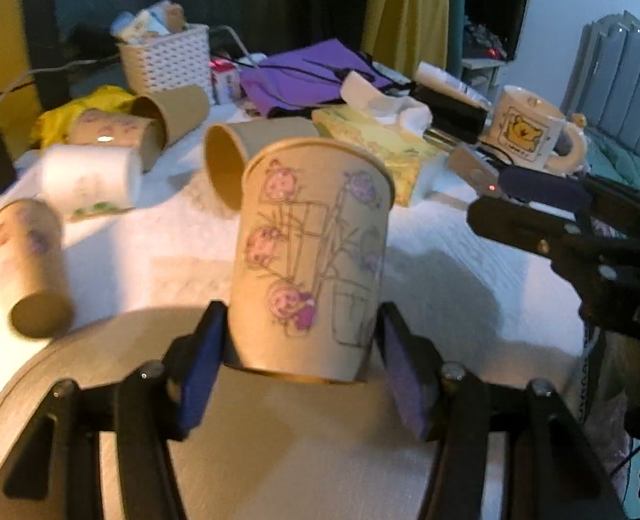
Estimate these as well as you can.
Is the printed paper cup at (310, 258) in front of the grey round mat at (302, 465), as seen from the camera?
yes
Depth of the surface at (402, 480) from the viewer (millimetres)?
135 millimetres
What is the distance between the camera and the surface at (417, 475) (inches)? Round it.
5 inches
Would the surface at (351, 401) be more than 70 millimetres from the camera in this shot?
yes
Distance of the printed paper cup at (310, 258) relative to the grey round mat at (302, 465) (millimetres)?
112 millimetres
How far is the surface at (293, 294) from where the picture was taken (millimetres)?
98 millimetres
